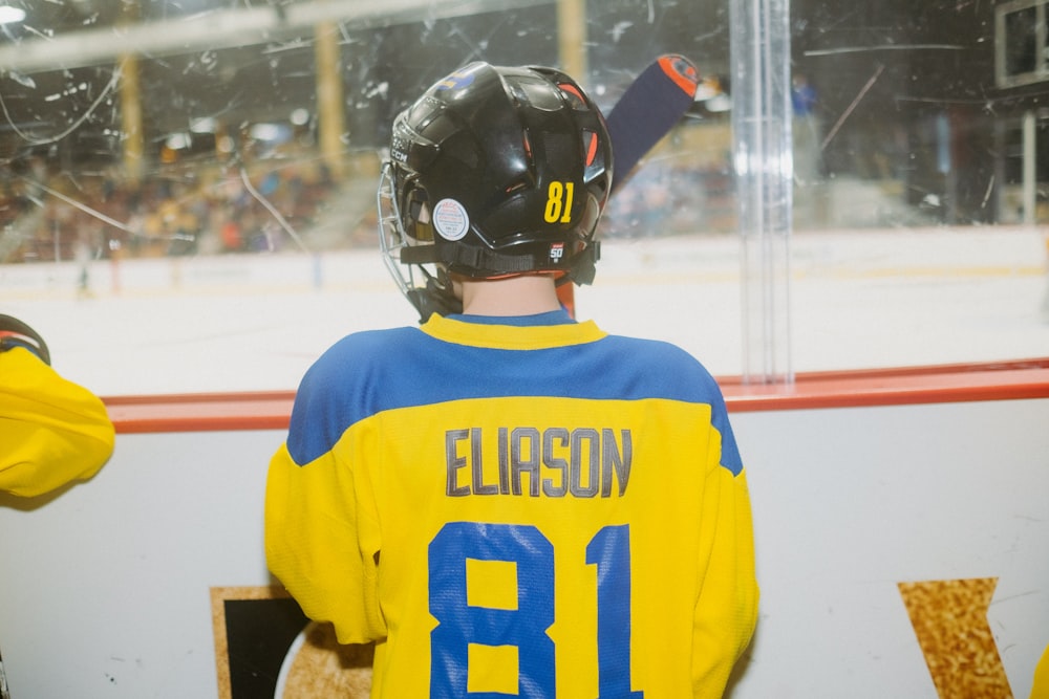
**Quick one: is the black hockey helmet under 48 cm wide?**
yes

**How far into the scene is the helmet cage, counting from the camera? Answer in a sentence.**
From where the picture was taken, the helmet cage is about 123.3 cm away.

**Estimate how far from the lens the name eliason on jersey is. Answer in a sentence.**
In this image, the depth of the name eliason on jersey is roughly 104.6 cm.

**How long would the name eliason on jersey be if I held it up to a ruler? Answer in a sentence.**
The length of the name eliason on jersey is about 16.8 cm.

